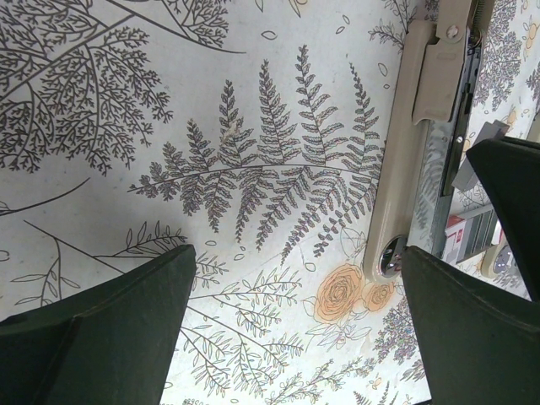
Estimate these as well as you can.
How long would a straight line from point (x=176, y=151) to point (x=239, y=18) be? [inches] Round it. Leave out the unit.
2
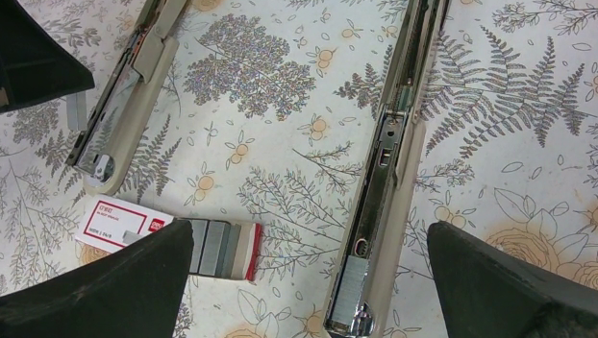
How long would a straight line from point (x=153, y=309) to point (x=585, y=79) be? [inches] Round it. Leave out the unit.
11
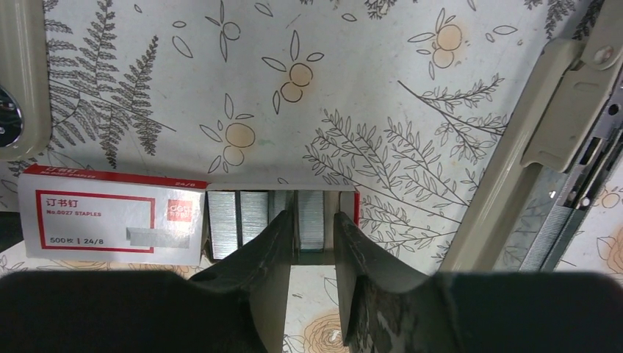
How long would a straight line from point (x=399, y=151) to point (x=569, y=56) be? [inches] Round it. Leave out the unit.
3
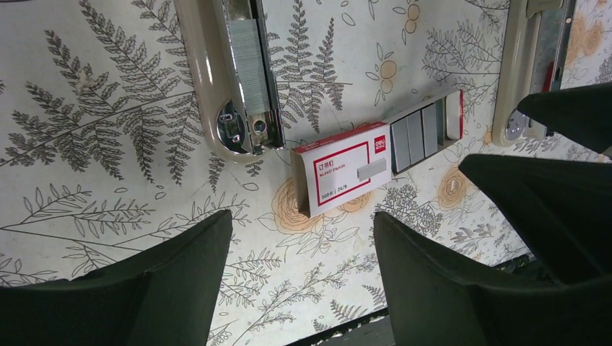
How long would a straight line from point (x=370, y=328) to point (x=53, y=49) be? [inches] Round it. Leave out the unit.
11
